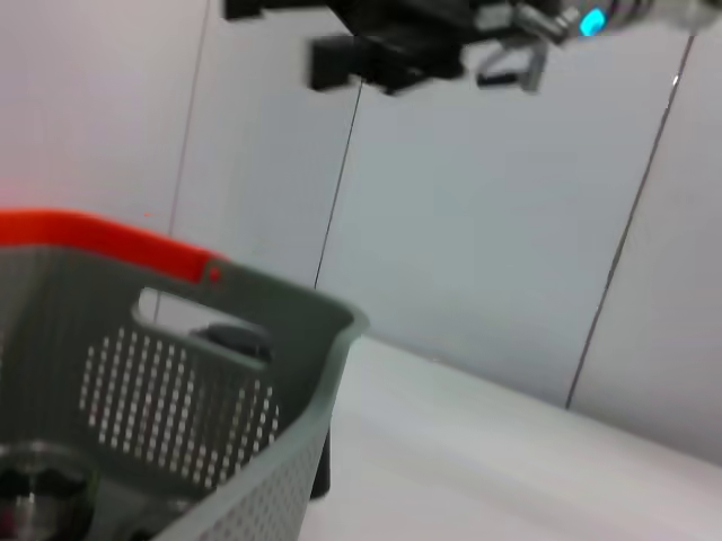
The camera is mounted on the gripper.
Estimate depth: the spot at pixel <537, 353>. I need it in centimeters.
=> 91.1 cm
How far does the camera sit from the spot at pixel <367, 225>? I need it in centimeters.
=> 97.2 cm
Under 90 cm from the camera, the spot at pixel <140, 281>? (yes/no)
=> yes
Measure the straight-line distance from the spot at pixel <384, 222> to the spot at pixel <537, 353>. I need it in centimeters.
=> 27.2 cm
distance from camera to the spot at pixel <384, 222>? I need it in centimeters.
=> 96.3 cm
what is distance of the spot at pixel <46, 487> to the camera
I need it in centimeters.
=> 45.3 cm
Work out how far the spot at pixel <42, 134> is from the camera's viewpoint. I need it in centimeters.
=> 47.3 cm
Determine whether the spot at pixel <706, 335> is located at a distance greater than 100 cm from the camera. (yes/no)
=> no
